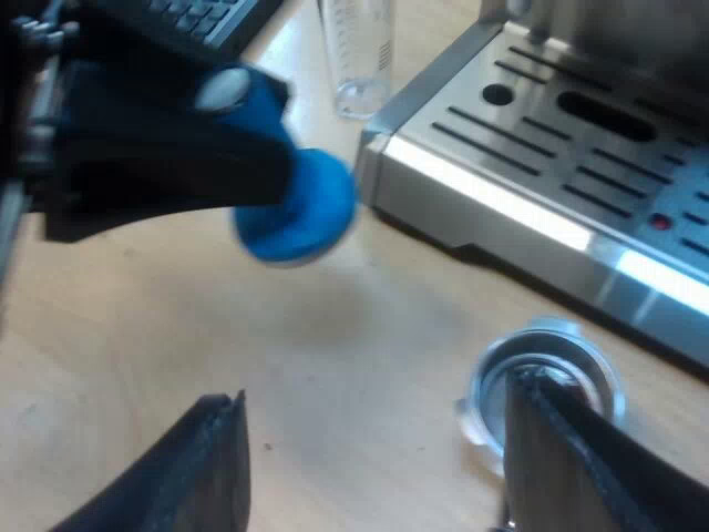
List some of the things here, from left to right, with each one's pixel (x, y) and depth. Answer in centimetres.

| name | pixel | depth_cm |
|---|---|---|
| clear measuring cup | [358, 33] | 40.3 |
| silver espresso machine | [564, 142] | 35.3 |

